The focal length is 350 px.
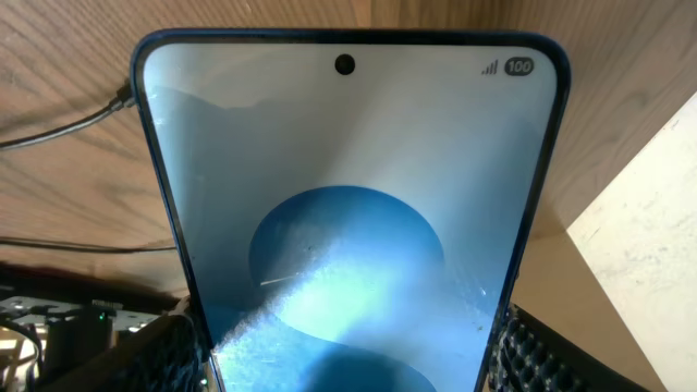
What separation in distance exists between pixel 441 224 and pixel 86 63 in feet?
0.682

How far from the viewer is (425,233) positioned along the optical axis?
0.260ft

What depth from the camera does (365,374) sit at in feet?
0.320

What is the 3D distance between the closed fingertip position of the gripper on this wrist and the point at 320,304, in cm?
1.2

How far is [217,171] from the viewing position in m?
0.074

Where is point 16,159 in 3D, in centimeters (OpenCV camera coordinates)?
(-21.9, -2.4, 23.0)

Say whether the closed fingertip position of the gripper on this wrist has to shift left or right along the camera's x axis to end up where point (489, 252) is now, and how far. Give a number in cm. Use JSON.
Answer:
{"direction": "right", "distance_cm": 3.3}

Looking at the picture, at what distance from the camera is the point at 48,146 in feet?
0.748

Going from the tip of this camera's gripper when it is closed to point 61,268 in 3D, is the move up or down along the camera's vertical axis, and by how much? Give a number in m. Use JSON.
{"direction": "down", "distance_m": 0.043}

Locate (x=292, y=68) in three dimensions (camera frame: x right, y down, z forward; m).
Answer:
(-0.011, -0.024, 0.065)

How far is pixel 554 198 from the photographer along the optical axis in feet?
1.986

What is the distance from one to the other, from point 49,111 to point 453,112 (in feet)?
0.796

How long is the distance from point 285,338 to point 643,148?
2.012 feet

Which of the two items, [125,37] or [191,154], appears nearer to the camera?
[191,154]

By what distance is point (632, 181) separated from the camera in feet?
1.837

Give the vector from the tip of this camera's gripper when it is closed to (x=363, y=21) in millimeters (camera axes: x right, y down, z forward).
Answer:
(8, -136, 111)

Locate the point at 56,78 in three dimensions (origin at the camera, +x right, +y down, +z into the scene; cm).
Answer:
(-16.0, -6.3, 18.9)

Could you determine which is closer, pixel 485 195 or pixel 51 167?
pixel 485 195

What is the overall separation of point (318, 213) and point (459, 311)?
0.143 ft

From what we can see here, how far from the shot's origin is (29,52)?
17.4cm

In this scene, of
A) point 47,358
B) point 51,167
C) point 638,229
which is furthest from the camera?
point 638,229

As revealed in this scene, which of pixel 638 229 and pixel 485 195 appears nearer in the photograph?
pixel 485 195

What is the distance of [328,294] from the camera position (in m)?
0.087

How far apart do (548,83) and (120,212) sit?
0.349 m

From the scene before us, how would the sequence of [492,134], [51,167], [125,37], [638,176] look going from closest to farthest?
[492,134] < [125,37] < [51,167] < [638,176]

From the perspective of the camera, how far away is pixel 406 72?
0.065 m

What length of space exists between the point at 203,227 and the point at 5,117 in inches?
8.32
